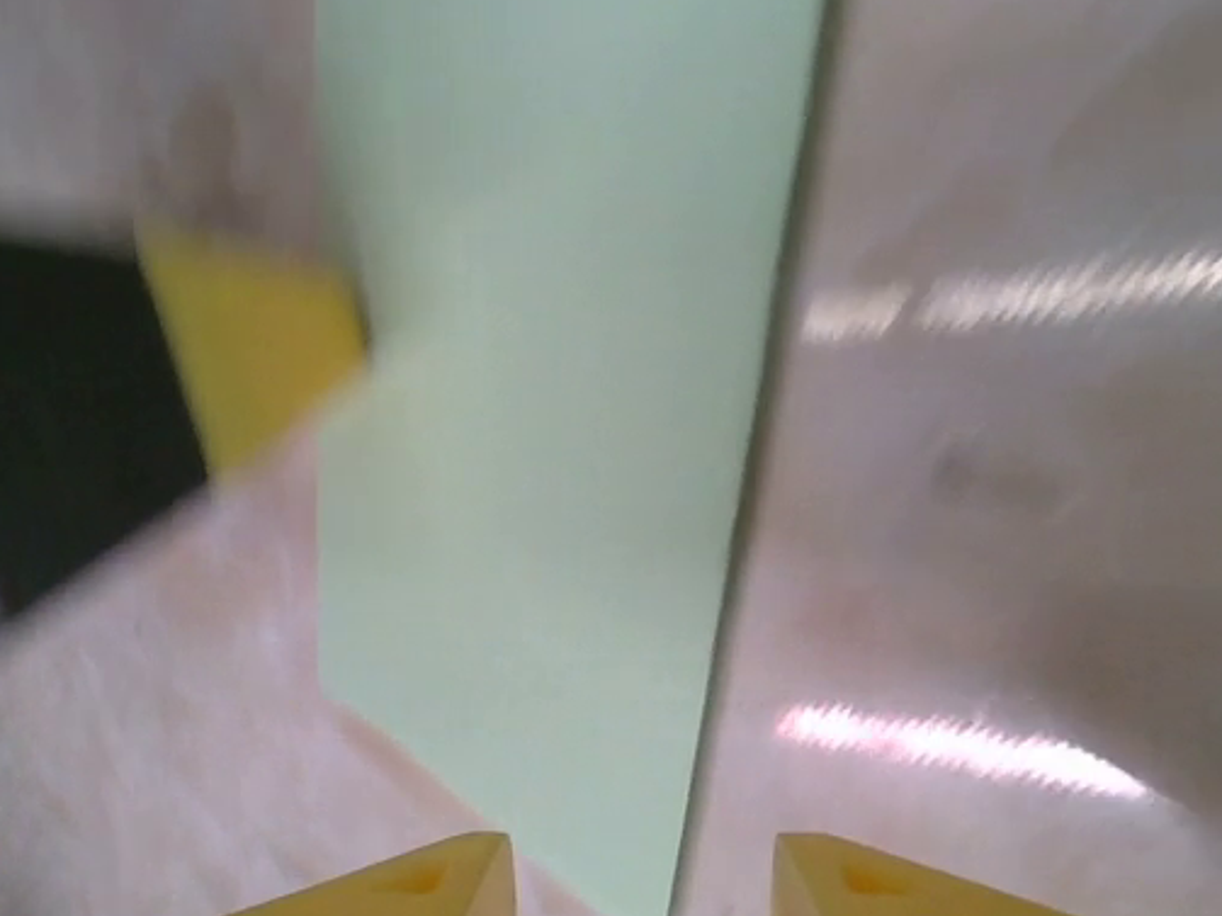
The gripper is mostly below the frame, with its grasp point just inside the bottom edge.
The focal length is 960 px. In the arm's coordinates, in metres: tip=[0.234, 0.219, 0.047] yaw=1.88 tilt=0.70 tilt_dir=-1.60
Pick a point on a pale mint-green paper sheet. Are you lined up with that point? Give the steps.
Pale mint-green paper sheet: at (567, 103)
Where the gripper would land if it went straight down: (829, 735)
Error right in the picture ≈ -0.041 m
Error up in the picture ≈ 0.080 m
Picture right, in the arm's axes = (cos(yaw), sin(yaw)) = (cos(1.88), sin(1.88)) = (-0.304, 0.953)
Picture up, in the arm's axes = (-sin(yaw), cos(yaw)) = (-0.953, -0.304)
Move = error right × picture right + error up × picture up = -0.041 × (-0.304, 0.953) + 0.080 × (-0.953, -0.304) = (-0.064, -0.063) m
New position = tip + move = (0.234, 0.219) + (-0.064, -0.063) = (0.170, 0.156) m
Length of the move = √((-0.064)² + (-0.063)²) = 0.090 m
Lined up (within 0.02 m)? 0.090 ≥ 0.02, so no
